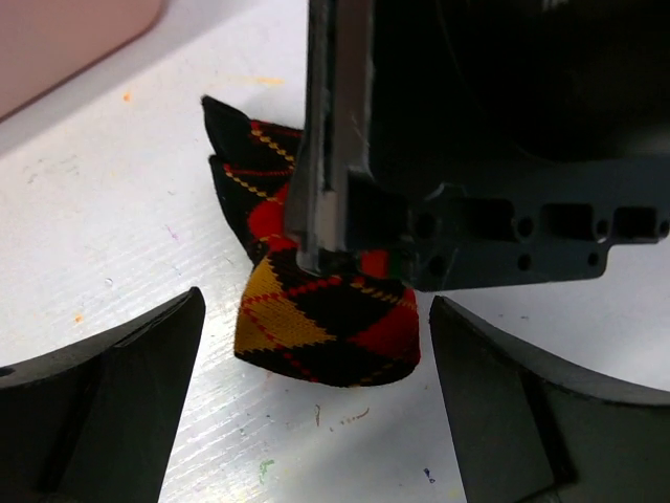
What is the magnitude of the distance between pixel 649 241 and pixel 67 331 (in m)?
0.22

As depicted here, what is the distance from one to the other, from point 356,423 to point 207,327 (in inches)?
3.06

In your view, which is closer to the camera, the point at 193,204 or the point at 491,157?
the point at 491,157

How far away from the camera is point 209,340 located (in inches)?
7.21

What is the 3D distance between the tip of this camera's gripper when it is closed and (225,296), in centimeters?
5.6

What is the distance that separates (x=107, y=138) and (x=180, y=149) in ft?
0.13

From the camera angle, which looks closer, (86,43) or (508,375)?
(508,375)

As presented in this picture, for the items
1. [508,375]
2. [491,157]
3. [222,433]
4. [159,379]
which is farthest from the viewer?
[222,433]

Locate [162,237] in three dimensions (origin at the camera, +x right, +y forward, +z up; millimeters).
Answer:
(-80, 191, 8)

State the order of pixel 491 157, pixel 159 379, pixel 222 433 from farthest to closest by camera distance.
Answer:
pixel 222 433 > pixel 159 379 > pixel 491 157

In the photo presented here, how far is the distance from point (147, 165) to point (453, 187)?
176 millimetres

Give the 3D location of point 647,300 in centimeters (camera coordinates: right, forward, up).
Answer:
(13.4, 17.3, -2.0)

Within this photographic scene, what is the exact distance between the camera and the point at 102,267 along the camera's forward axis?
0.19 meters

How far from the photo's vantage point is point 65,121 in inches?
7.97

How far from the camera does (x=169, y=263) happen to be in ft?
0.62

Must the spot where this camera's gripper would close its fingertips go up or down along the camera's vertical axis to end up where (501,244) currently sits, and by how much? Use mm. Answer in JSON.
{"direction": "up", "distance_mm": 19}

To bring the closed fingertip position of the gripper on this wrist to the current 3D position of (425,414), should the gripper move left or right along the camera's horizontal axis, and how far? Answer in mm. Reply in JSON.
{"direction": "right", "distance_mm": 45}

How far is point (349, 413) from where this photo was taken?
175 millimetres

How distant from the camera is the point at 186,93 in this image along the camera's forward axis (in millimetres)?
200

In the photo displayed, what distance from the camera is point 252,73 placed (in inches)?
7.83

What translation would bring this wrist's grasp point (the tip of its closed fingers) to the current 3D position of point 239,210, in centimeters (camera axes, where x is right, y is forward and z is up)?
(-3.0, 0.8, 3.5)

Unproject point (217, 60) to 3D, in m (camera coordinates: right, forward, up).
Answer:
(-0.057, 0.201, 0.096)

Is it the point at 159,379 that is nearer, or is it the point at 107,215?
the point at 159,379

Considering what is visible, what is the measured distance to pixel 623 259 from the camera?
175 mm

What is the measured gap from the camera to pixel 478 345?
10.1 centimetres

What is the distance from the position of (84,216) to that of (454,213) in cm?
19.0
